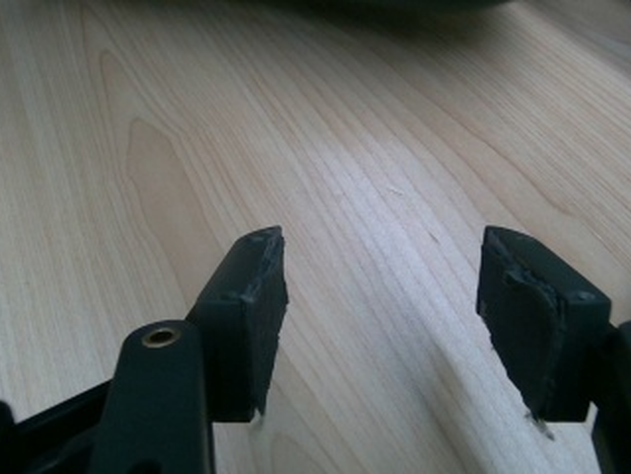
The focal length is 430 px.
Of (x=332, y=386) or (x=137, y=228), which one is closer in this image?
(x=332, y=386)

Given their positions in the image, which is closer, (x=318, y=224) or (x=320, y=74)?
(x=318, y=224)

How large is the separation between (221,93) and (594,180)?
0.169 metres

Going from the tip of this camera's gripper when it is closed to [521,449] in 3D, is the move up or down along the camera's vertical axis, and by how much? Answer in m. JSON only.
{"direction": "down", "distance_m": 0.057}

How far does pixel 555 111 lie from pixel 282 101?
121 millimetres

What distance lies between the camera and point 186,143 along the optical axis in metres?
0.199

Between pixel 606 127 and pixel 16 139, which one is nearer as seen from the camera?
pixel 606 127

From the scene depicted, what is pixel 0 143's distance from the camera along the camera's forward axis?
217 mm

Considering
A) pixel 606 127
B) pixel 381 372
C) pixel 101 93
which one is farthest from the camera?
pixel 101 93

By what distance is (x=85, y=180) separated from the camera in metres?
0.198

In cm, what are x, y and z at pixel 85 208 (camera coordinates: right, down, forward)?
(-9.8, -1.2, 19.0)

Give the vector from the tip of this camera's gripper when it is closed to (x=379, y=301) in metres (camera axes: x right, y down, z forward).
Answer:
(0.005, 0.016, 0.039)

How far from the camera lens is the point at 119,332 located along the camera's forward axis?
161 mm

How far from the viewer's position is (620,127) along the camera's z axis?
0.167 metres

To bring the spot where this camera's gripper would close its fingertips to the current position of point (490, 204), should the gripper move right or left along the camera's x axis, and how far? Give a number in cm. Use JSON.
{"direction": "right", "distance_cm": 5.0}

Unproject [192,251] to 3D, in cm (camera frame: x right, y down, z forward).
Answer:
(-4.8, 0.6, 17.2)

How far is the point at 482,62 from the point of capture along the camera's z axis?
0.640ft

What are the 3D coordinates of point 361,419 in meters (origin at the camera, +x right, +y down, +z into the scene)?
(0.015, 0.057, 0.134)

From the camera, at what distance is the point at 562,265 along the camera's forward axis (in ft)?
0.254

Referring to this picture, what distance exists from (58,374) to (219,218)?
0.259 ft

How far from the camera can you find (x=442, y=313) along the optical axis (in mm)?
145

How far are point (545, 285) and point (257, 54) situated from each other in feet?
0.631

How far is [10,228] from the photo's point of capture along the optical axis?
7.55 inches

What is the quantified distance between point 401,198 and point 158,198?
10.2 cm

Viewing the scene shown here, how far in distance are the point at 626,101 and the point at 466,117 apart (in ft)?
0.224

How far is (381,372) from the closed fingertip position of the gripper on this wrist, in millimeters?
47

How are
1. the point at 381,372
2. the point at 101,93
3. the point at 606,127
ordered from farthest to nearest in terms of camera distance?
the point at 101,93 → the point at 606,127 → the point at 381,372
